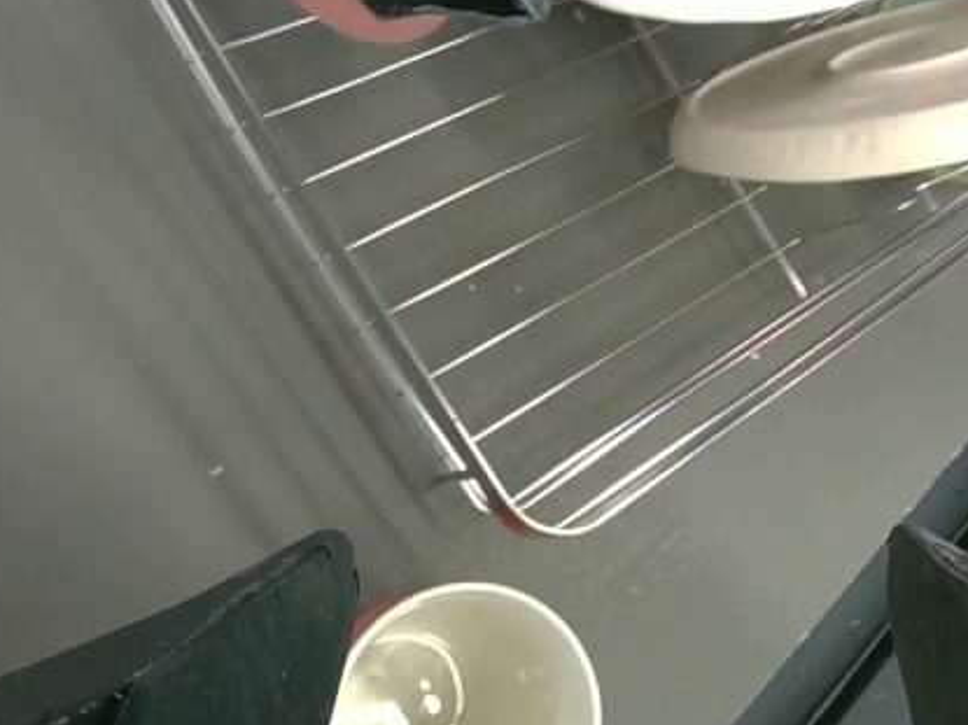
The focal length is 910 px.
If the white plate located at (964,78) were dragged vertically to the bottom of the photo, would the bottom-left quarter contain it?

no

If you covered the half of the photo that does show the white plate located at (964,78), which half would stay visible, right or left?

left

